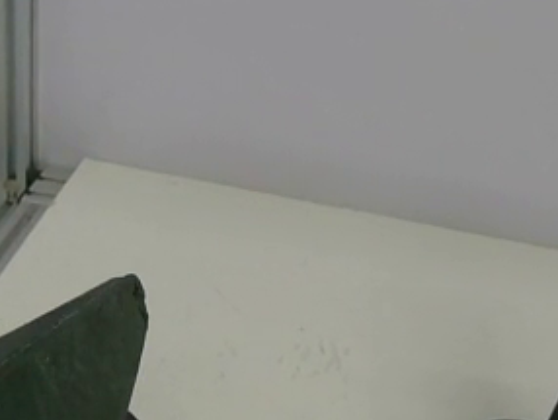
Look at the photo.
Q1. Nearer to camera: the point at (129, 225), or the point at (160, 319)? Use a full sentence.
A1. Comparing the point at (129, 225) with the point at (160, 319), the nearer to the camera is the point at (160, 319).

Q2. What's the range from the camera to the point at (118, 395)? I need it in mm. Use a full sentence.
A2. The camera depth at the point at (118, 395) is 139 mm.

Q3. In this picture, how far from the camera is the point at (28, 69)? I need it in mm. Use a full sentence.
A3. The photo places the point at (28, 69) at a depth of 754 mm.

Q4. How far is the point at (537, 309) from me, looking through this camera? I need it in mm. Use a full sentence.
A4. Seen from the camera, the point at (537, 309) lies at a depth of 694 mm.

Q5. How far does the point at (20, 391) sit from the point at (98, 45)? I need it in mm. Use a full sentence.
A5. distance from the point at (98, 45) to the point at (20, 391) is roughly 681 mm

